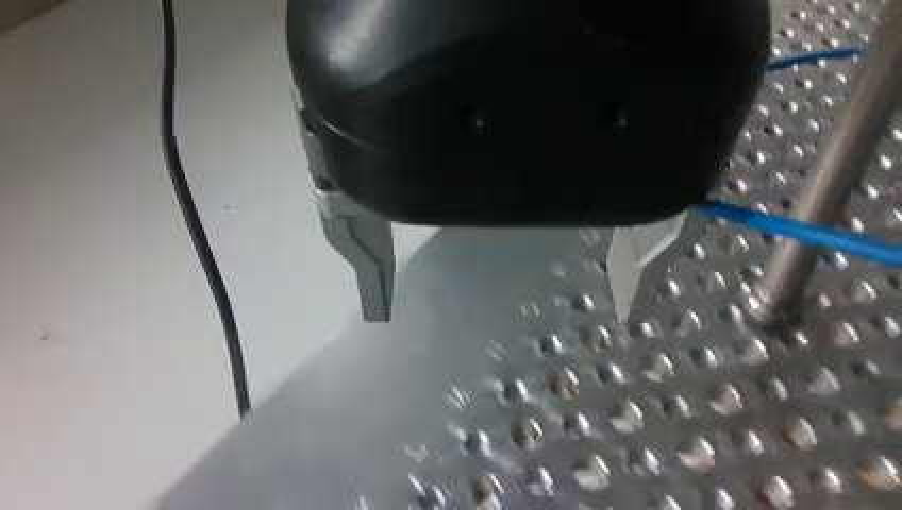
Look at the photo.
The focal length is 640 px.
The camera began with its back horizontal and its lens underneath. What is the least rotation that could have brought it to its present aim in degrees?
44

